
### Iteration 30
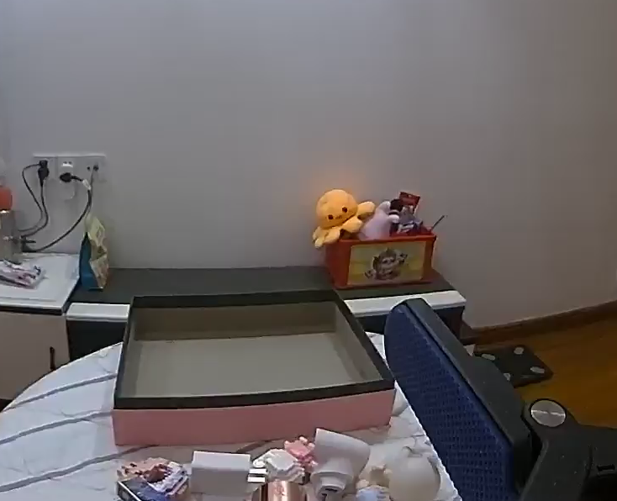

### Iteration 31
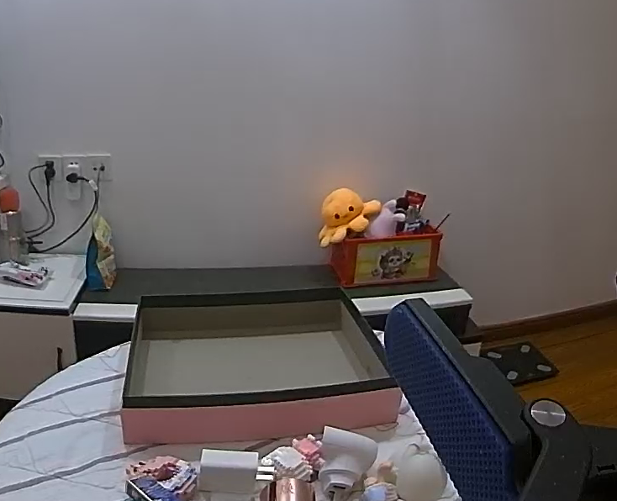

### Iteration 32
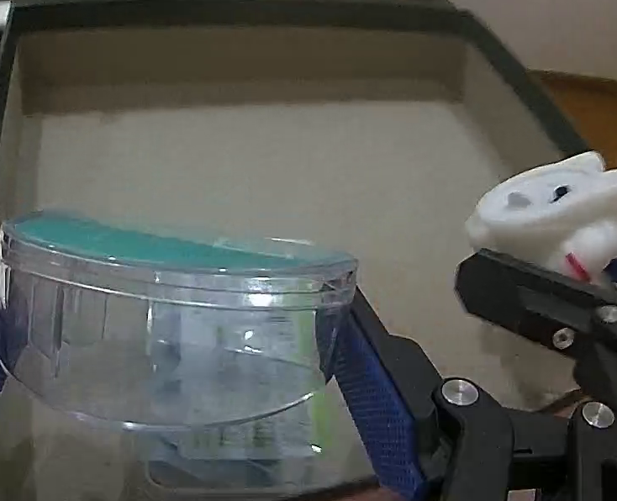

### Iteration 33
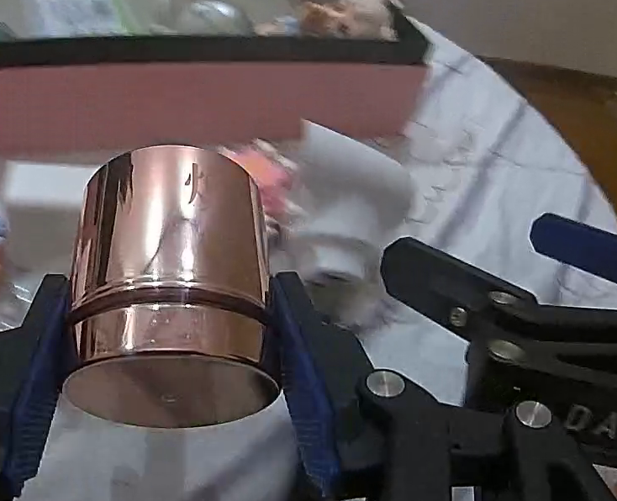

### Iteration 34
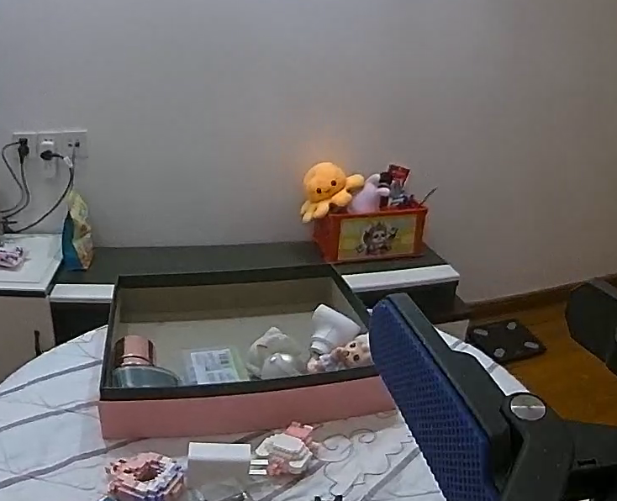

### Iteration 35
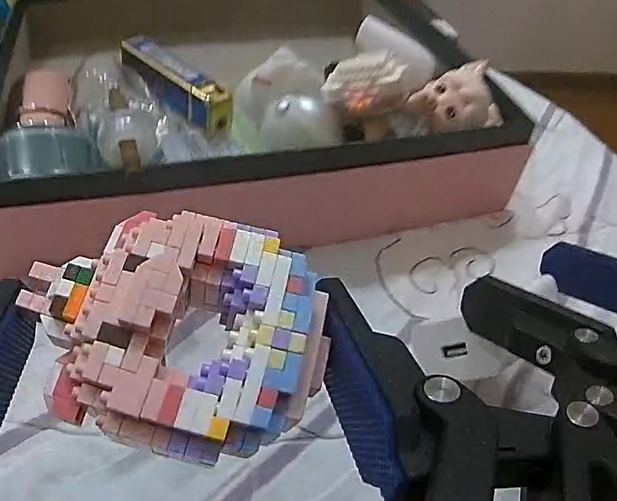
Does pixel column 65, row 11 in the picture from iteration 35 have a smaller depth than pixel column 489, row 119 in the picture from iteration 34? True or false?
true
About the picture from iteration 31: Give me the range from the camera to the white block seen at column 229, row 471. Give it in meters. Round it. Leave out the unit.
0.4
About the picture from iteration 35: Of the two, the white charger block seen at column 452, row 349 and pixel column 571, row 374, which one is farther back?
white charger block seen at column 452, row 349
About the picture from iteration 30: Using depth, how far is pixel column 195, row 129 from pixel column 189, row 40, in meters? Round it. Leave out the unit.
0.3
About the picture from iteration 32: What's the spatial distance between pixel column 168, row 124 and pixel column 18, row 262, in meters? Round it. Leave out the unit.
0.2
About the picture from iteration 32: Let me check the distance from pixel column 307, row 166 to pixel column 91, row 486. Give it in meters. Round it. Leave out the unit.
0.2
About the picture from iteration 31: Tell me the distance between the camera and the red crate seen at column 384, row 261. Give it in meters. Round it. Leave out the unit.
1.6
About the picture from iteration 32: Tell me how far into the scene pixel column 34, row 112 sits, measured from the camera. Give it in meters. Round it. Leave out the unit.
0.2
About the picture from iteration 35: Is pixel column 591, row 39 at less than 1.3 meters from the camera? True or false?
false
